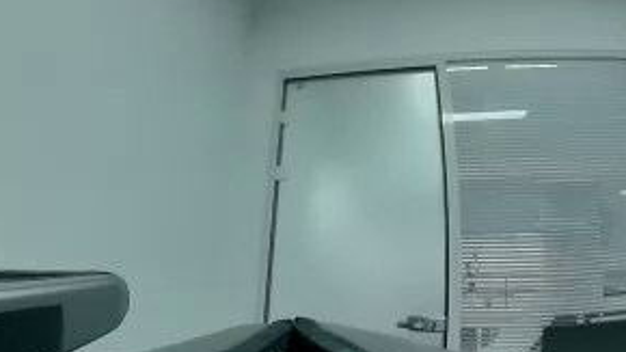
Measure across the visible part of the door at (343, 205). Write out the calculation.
Physical size ≈ 90.4 cm
Edges: (273, 205), (445, 205)
Size in the image = 445 - 273 = 172 px
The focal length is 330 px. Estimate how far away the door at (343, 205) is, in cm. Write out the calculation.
Distance = focal length · physical size / size in the image = 330 · 90.4 / 172 = 173.4 cm
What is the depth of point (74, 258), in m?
0.930
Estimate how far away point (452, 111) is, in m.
1.609
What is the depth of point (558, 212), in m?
1.311
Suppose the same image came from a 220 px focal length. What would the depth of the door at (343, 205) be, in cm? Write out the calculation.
Distance = focal length · physical size / size in the image = 220 · 90.4 / 172 = 115.6 cm
